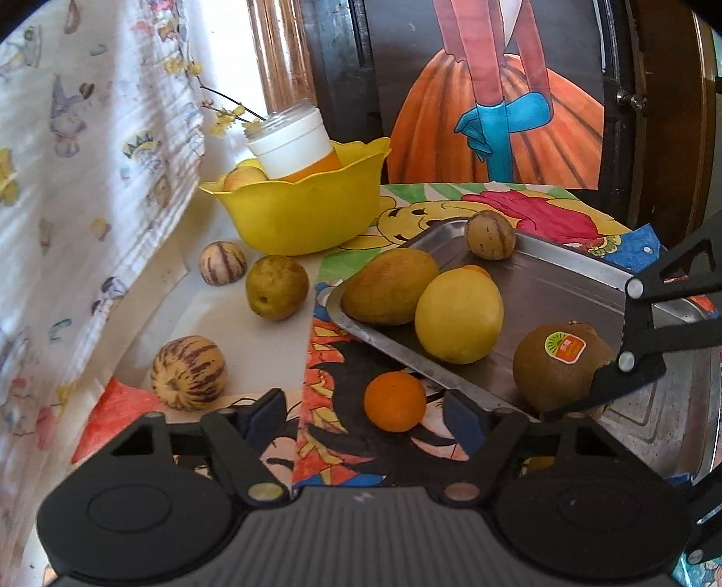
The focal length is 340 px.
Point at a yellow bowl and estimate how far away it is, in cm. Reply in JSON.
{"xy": [312, 215], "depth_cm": 30.6}
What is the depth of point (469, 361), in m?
0.194
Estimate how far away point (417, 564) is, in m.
0.039
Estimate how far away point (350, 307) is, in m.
0.237
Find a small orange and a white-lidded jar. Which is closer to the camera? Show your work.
Small orange: pixel (395, 400), depth ≈ 16.6 cm
White-lidded jar: pixel (292, 145), depth ≈ 29.3 cm
Compare the depths: 16.6 < 29.3
Answer: small orange
